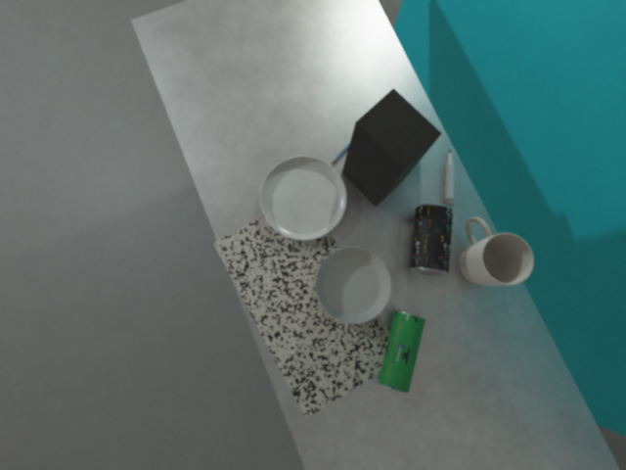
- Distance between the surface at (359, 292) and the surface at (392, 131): 30.1 cm
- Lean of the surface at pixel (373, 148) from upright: 0 degrees
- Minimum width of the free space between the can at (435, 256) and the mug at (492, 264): 2.5 cm
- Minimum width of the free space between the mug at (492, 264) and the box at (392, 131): 13.3 cm
